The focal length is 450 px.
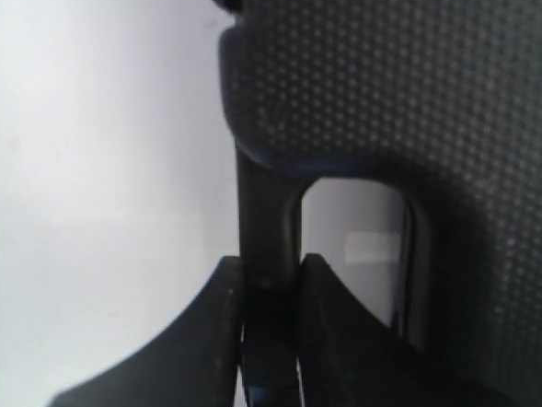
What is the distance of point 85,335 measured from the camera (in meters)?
0.208

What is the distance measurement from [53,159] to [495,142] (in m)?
0.162

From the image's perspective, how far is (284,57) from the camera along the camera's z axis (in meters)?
0.081

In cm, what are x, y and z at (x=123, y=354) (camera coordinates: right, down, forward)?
(-6.6, 6.7, 20.6)

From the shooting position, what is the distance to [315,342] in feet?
0.286

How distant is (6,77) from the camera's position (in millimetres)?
175

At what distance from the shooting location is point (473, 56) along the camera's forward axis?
0.257ft

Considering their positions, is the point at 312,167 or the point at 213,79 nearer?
the point at 312,167

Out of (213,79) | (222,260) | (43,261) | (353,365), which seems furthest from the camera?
(43,261)

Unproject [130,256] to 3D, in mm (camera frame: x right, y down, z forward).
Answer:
(-58, 22, 188)

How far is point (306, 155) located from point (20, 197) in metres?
0.154

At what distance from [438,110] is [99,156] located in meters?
0.135

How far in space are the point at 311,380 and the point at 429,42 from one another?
0.067m

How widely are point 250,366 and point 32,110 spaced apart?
0.429ft

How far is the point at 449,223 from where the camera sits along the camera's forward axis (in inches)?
3.63

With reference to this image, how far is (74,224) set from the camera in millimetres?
189

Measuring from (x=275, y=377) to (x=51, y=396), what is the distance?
0.520 ft

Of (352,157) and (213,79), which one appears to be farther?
(213,79)

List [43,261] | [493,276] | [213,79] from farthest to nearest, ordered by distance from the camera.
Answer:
[43,261] → [213,79] → [493,276]

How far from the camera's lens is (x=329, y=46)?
0.260 feet

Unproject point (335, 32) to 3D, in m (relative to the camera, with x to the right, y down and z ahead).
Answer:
(0.011, -0.030, 0.078)

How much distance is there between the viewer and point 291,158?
0.086 metres

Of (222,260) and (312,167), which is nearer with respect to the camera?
(312,167)
